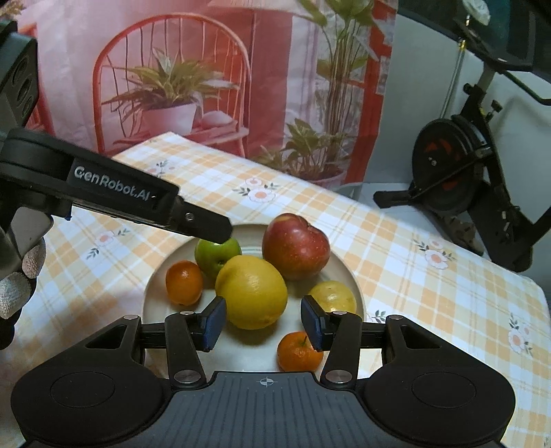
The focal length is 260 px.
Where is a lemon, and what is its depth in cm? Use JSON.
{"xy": [253, 288], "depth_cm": 19.2}
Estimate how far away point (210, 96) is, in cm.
57.8
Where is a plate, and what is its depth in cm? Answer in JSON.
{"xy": [240, 350], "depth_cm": 20.3}
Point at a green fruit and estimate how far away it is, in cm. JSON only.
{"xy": [211, 255], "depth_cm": 23.0}
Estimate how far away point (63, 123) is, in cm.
44.8
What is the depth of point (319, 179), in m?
0.895
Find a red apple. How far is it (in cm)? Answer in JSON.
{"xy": [297, 247], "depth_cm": 22.0}
